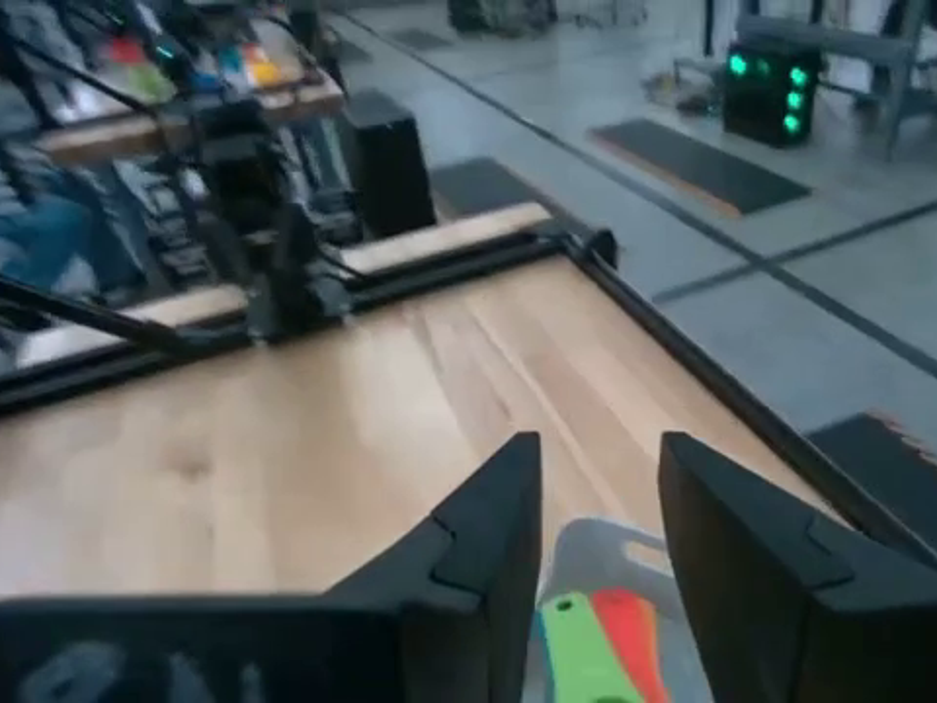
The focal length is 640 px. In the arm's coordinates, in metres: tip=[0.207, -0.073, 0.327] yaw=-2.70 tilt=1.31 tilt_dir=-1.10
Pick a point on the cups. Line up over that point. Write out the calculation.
Cups: at (598, 645)
Spot straight below the gripper: below the image
Offset right in the image ≈ -0.007 m
Offset up in the image ≈ 0.118 m
Image right, in the arm's axes = (cos(yaw), sin(yaw)) = (cos(-2.70), sin(-2.70)) = (-0.904, -0.427)
Image up, in the arm's axes = (-sin(yaw), cos(yaw)) = (0.427, -0.904)
Move = offset right × image right + offset up × image up = -0.007 × (-0.904, -0.427) + 0.118 × (0.427, -0.904) = (0.057, -0.104) m
New position = tip + move = (0.207, -0.073) + (0.057, -0.104) = (0.264, -0.177) m
Distance to move = √(0.057² + (-0.104)²) = 0.119 m
Lined up before moving (within 0.02 m)? 0.119 ≥ 0.02, so no
